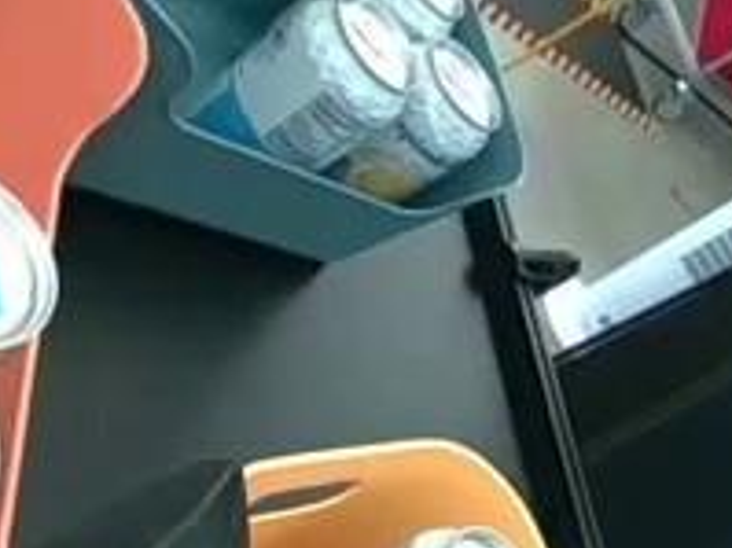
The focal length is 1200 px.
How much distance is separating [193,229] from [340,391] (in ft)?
0.366

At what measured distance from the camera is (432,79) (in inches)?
23.19

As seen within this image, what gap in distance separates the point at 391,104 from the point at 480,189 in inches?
3.28

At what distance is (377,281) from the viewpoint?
0.711 meters

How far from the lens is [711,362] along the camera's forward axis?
62.62 inches

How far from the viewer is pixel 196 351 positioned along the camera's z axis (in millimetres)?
565

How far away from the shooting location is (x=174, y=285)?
1.893 ft

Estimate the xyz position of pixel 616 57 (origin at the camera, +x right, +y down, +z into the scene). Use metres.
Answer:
(0.855, -0.735, 4.025)

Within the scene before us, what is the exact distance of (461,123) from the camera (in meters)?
0.598

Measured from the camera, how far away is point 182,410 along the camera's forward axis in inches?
21.12

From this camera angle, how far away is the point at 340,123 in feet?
1.834

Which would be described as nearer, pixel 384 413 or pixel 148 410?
pixel 148 410

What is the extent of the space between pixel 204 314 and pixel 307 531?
0.165 m

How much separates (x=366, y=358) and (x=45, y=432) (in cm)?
22.3

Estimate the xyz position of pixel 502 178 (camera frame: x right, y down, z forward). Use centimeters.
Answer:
(7.2, -4.9, 61.8)

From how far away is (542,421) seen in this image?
741 mm

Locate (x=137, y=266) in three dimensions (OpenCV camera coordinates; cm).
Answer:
(-10.2, -0.3, 56.5)

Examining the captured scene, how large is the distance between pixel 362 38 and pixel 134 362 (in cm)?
17.6

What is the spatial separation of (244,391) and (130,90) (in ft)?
0.585
